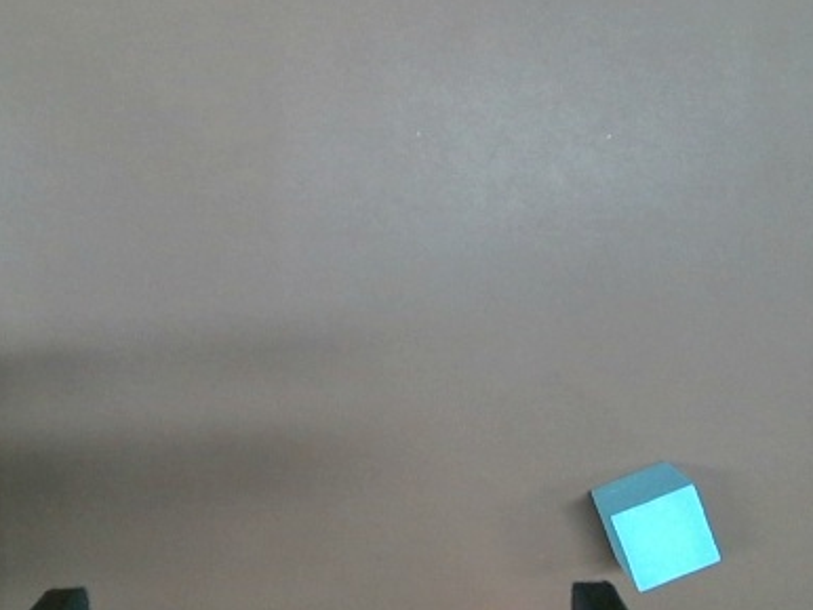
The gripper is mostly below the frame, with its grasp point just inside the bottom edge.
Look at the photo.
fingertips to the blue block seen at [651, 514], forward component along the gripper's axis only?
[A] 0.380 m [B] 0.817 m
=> A
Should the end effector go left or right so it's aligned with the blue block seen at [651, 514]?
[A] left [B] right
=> B
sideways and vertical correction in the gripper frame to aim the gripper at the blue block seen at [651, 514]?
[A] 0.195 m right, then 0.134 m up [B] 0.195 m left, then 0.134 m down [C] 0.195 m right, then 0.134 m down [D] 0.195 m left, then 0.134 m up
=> C
